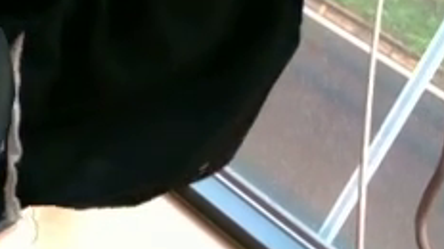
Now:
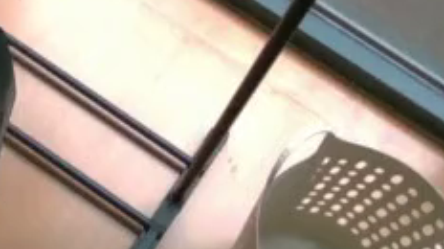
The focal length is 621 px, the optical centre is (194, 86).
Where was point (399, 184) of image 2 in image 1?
out of view
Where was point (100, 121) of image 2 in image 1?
out of view
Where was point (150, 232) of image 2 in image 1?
out of view
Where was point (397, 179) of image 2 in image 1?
out of view
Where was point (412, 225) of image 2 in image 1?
out of view
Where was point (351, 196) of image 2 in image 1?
out of view
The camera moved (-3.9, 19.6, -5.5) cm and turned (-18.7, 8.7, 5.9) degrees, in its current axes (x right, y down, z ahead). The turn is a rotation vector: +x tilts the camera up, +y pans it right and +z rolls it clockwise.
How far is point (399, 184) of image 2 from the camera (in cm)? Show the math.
Match in image 1: out of view, so can't triangulate
Depth ~ 99.2 cm
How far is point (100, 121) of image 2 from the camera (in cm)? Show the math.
Match in image 1: out of view, so can't triangulate
Depth ~ 115.7 cm
